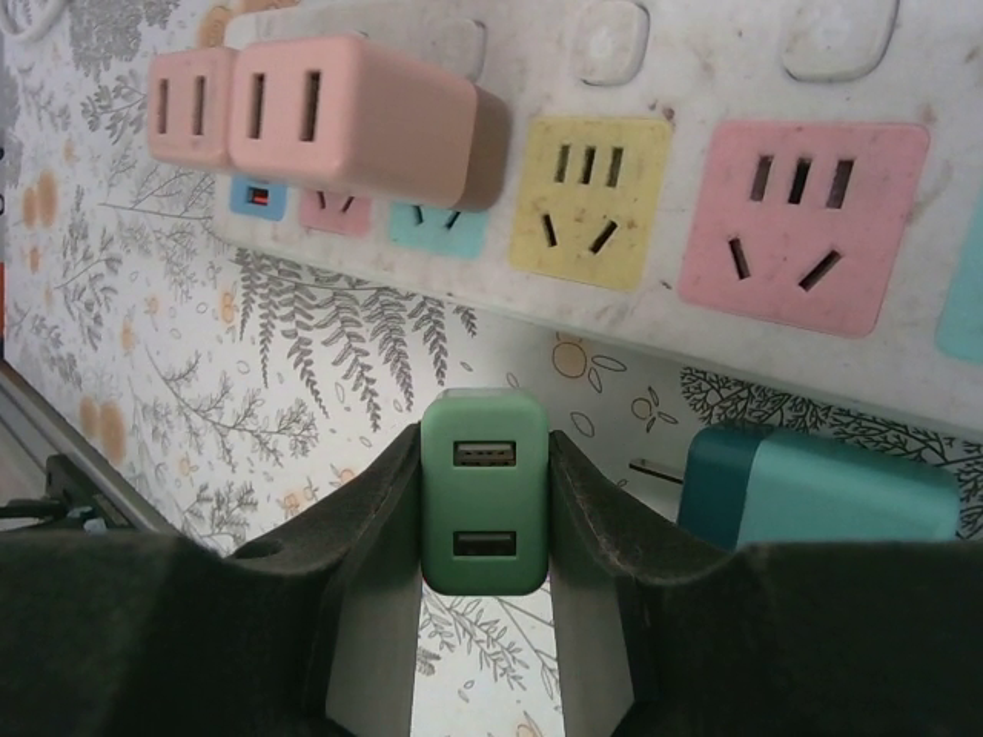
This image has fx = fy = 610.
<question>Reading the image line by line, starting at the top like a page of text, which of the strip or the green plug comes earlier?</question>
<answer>the strip</answer>
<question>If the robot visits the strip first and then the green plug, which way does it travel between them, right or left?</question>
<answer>left</answer>
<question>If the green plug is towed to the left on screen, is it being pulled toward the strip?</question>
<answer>no</answer>
